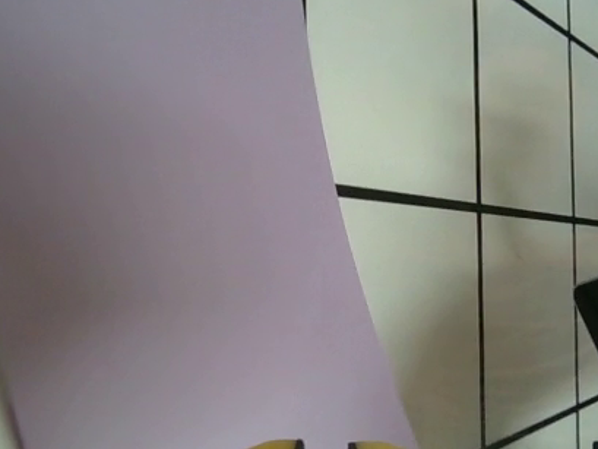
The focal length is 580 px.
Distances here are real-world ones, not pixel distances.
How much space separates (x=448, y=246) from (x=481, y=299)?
3.3cm

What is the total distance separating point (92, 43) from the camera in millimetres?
128

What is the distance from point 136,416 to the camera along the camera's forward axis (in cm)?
12.9

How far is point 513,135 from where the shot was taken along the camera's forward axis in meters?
0.261

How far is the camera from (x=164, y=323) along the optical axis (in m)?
0.135

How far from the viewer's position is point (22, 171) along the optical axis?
4.58 inches

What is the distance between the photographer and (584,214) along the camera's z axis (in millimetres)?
316

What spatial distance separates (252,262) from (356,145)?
0.056 metres

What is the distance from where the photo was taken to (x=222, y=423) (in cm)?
14.4

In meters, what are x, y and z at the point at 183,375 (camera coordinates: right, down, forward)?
(-0.028, 0.036, 0.138)

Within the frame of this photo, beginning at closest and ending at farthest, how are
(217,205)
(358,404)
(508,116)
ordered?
(217,205) < (358,404) < (508,116)

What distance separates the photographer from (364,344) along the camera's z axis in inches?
7.19

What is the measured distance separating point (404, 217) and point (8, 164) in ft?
0.419

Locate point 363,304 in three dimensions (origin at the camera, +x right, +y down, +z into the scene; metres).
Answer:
(0.021, 0.026, 0.184)

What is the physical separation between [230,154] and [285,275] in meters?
0.037

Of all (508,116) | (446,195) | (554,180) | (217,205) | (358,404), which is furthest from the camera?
(554,180)

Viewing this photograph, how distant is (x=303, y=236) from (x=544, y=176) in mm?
168

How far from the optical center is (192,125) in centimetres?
14.4

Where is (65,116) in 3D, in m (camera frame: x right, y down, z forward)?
(-0.049, -0.022, 0.123)

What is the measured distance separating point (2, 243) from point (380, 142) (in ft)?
0.399

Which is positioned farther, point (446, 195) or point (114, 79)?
point (446, 195)

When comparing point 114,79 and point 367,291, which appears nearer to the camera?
point 114,79

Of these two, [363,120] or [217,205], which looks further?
[363,120]
